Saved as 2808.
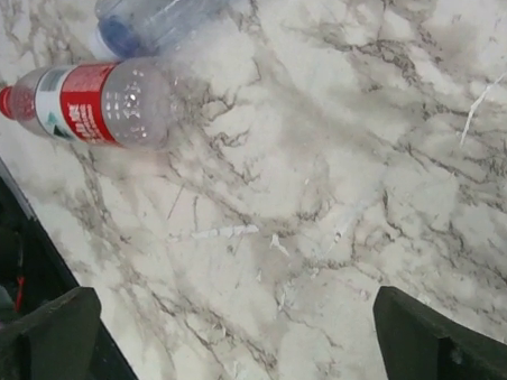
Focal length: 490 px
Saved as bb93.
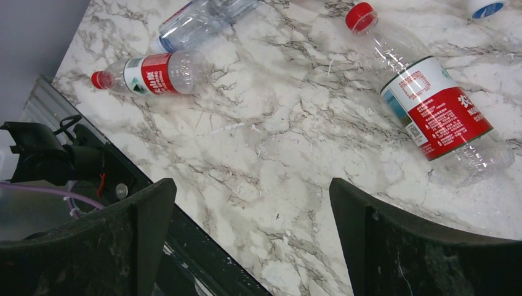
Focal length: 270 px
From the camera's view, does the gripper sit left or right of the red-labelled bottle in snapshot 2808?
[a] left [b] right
b

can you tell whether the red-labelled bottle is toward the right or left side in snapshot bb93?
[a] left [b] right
b

